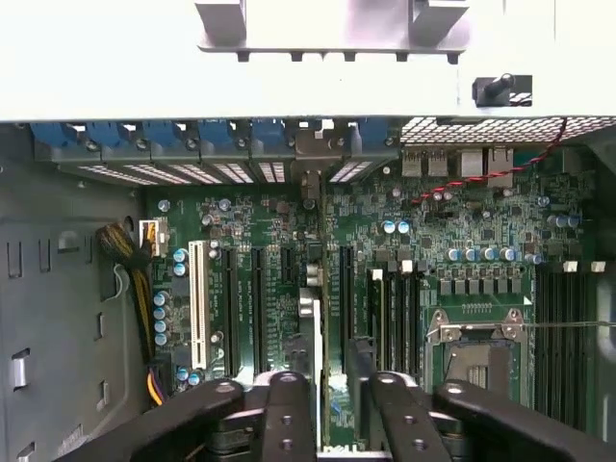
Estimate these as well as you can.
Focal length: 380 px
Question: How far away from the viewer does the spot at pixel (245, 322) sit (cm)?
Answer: 26.7

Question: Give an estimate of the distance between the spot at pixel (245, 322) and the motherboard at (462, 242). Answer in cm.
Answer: 16.5

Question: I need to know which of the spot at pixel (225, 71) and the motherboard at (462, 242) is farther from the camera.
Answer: motherboard at (462, 242)

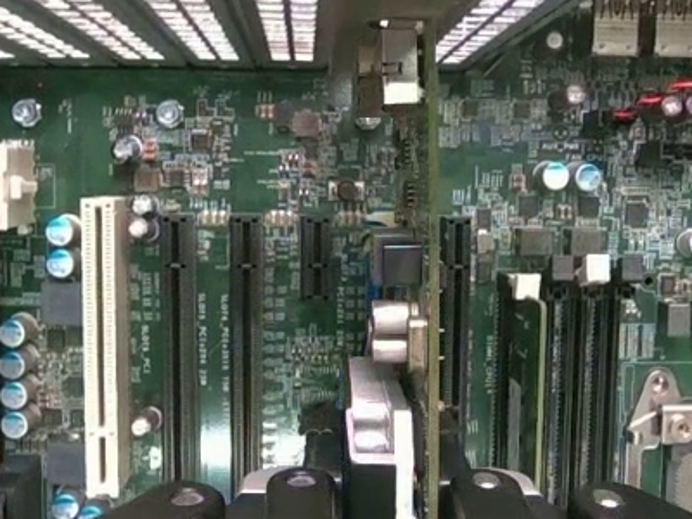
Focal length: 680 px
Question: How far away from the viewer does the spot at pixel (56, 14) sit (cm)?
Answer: 13.4

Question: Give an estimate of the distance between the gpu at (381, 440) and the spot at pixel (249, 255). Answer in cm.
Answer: 9.2

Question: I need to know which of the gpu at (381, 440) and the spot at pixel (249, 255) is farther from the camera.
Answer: spot at pixel (249, 255)

